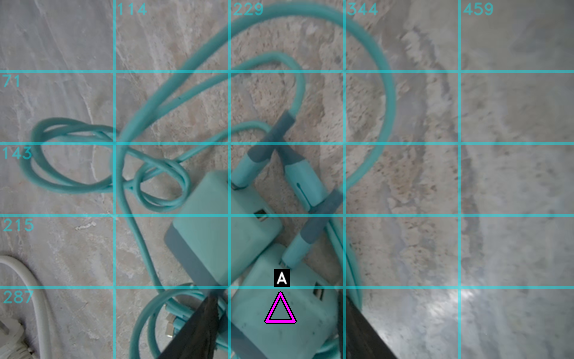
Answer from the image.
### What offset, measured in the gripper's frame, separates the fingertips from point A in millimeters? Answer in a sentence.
For the tool tip to get to point A, move it 2 mm to the right, 13 mm up and 8 mm back.

